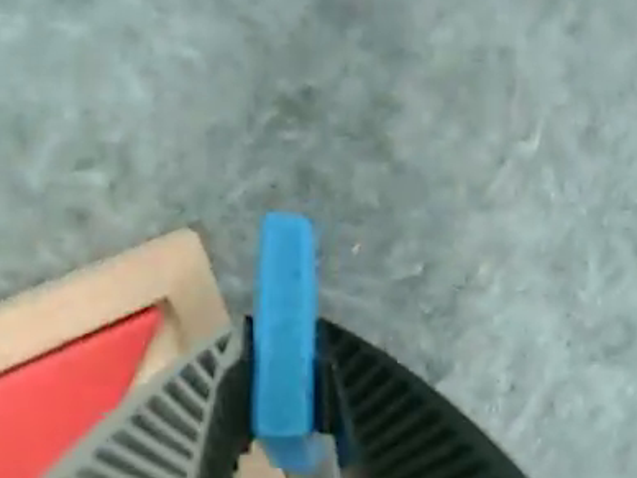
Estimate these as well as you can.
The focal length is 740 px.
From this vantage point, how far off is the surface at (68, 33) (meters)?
approx. 0.140 m
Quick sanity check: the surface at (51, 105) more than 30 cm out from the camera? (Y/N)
N
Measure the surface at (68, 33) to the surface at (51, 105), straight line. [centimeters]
approx. 1.4 cm
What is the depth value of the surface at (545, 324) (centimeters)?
approx. 21.3 cm
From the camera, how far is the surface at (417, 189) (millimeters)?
approx. 184 mm
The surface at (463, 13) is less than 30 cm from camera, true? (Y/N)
Y
